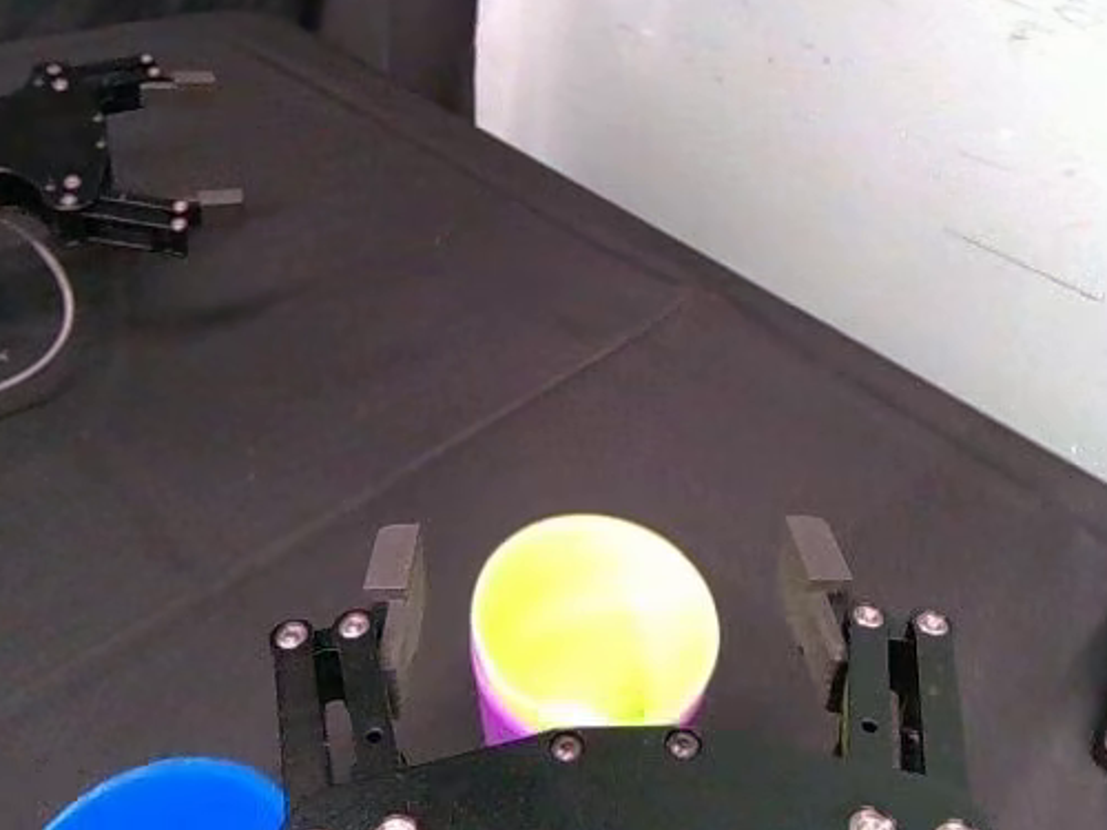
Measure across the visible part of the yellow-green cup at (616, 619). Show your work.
True size: about 6.4 cm
Endpoints: (471, 636), (715, 609)
Apparent size = sqrt((715 - 471)^2 + (636 - 609)^2) = 245 px
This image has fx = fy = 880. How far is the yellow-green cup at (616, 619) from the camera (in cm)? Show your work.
Distance from the camera = focal length * true size / apparent size = 880 * 6.4 / 245 = 23.0 cm
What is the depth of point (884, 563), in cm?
36.4
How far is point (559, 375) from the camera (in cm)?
44.5
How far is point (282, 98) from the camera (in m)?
0.683
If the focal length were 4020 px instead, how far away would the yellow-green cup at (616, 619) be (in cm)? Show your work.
Distance from the camera = focal length * true size / apparent size = 4020 * 6.4 / 245 = 105.0 cm
